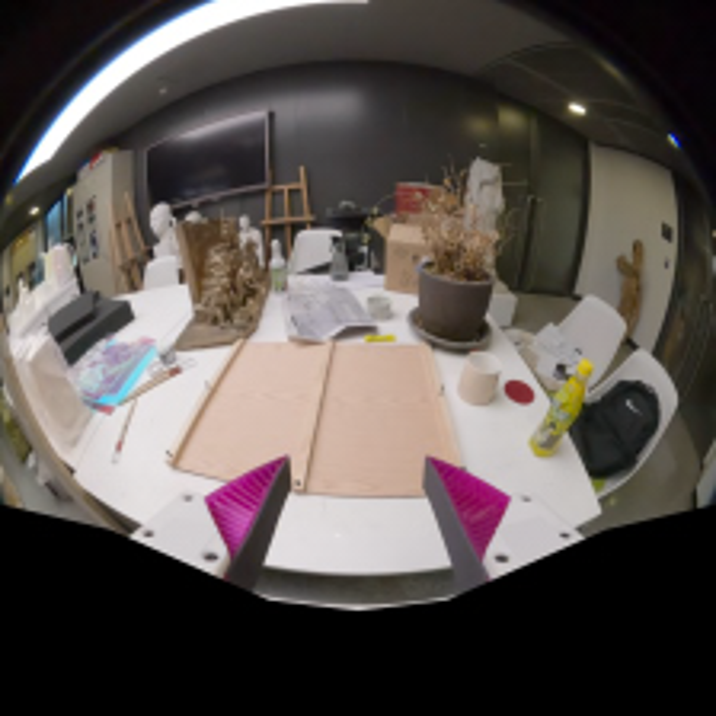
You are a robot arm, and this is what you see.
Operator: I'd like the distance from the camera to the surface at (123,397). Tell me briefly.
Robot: 57.2 centimetres or so.
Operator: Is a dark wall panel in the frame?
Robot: Yes.
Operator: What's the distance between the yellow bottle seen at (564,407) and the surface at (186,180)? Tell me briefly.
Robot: About 330.1 centimetres, straight-line.
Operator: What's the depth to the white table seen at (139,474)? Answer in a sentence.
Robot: The camera is 40.6 centimetres from the white table seen at (139,474).
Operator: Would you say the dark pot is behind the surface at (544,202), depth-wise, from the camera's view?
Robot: No.
